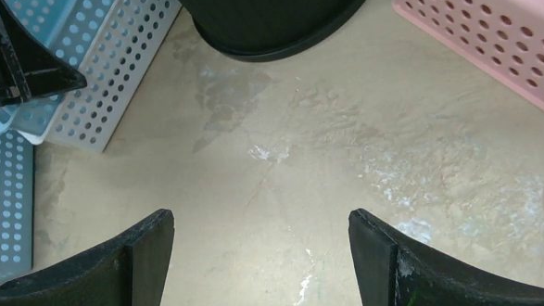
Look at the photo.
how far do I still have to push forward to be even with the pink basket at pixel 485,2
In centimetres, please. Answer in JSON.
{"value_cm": 15.1}
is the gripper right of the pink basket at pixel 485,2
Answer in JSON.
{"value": false}
